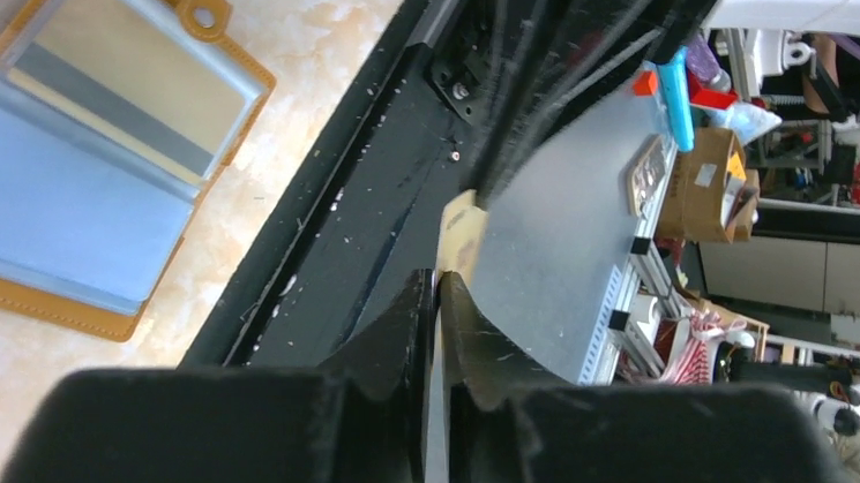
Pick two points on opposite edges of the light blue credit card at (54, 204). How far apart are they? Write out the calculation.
True span ≈ 7.1 cm
Endpoints: (28, 286), (80, 125)
Span in the image = √((80 − 28)² + (286 − 125)²) = 169 px
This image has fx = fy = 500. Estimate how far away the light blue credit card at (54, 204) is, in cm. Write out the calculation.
Distance = focal length × true span / span in the image = 500 × 7.1 / 169 = 21.0 cm
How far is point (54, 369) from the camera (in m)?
0.221
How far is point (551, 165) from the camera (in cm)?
55.1
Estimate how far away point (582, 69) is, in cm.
13.7
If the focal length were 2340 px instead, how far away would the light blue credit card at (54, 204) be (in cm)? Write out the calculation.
Distance = focal length × true span / span in the image = 2340 × 7.1 / 169 = 98.3 cm
